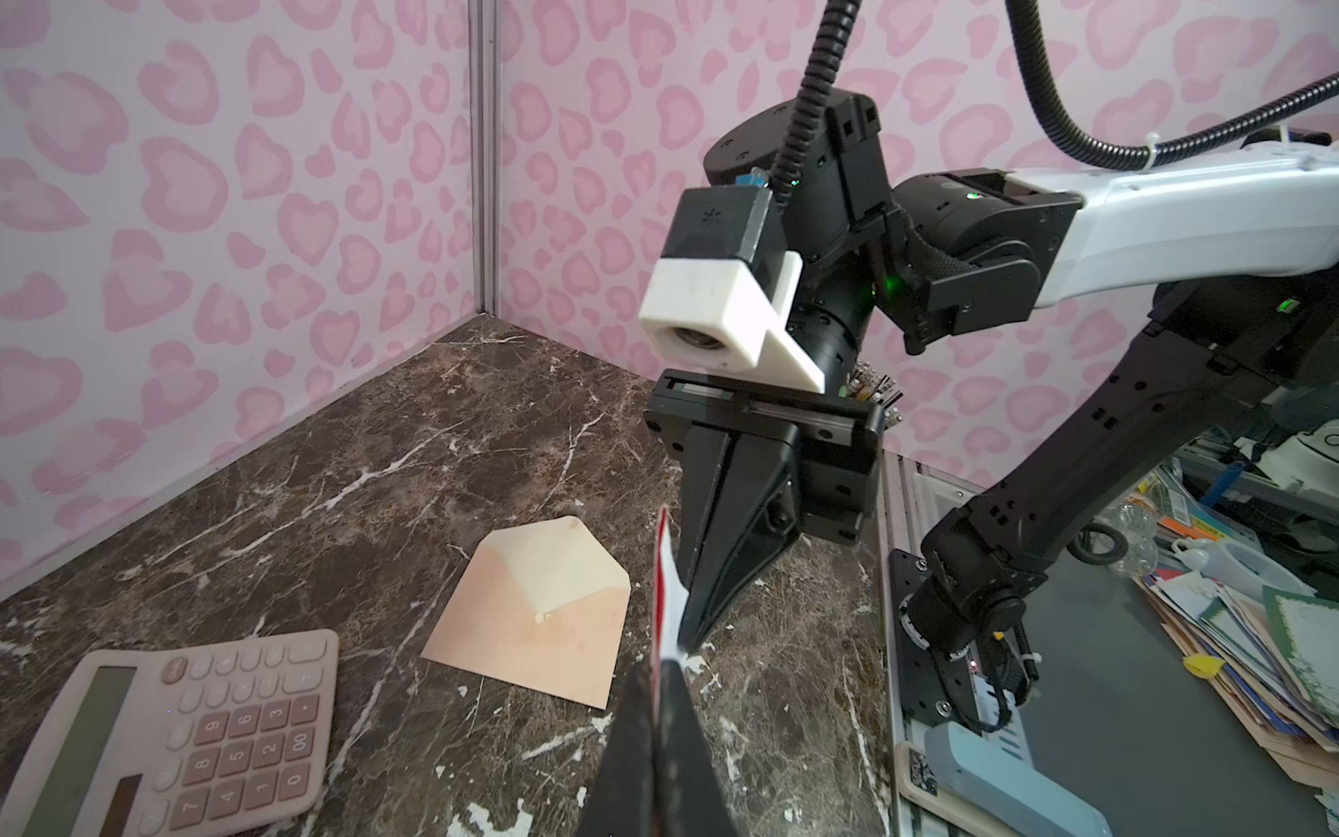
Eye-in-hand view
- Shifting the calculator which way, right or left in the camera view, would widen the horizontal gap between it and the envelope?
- Left.
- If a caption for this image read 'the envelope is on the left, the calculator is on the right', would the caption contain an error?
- Yes.
